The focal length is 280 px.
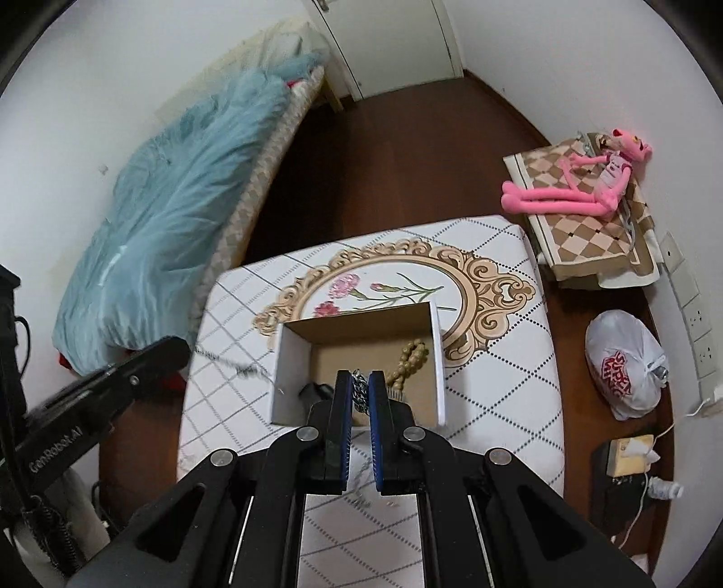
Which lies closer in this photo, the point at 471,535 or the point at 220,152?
the point at 471,535

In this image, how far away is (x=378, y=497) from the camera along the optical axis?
255 mm

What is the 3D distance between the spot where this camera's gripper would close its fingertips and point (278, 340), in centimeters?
20.2

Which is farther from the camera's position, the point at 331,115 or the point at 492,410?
the point at 331,115

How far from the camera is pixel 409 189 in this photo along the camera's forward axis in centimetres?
109.9

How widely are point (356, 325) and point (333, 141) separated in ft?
5.414

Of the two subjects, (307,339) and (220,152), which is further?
(220,152)

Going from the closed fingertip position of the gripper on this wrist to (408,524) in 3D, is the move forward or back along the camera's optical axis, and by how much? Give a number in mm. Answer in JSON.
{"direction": "forward", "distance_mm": 99}

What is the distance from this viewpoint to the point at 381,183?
3.848 ft

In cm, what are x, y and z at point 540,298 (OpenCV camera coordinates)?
(22.2, -1.1, 29.0)

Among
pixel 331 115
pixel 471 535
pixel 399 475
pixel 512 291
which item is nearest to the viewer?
pixel 471 535

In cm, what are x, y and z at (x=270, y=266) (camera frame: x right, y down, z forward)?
(-16.1, -7.4, 48.4)

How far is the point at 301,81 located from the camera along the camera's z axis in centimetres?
115.6

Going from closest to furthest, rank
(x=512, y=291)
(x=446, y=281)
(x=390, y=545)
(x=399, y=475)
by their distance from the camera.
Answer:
(x=399, y=475) < (x=390, y=545) < (x=512, y=291) < (x=446, y=281)

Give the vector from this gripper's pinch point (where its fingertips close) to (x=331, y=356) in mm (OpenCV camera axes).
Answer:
(-37, 26, 225)

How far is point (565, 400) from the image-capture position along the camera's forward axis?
0.555 m

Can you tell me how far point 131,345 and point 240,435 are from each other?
31.4cm

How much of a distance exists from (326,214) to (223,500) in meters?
1.246

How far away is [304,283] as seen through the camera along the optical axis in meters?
0.432

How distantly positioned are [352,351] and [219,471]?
29.0cm

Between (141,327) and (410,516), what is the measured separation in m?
0.530

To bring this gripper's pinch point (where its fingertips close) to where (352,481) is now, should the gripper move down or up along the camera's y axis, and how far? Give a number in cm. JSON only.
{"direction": "down", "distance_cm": 16.0}

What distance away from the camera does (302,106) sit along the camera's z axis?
3.462 feet

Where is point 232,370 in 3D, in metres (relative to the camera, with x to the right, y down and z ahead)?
(-0.204, 0.101, 0.407)

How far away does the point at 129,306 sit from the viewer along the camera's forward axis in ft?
1.321

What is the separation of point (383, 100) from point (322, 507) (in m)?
2.294

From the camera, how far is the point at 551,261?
0.530 meters
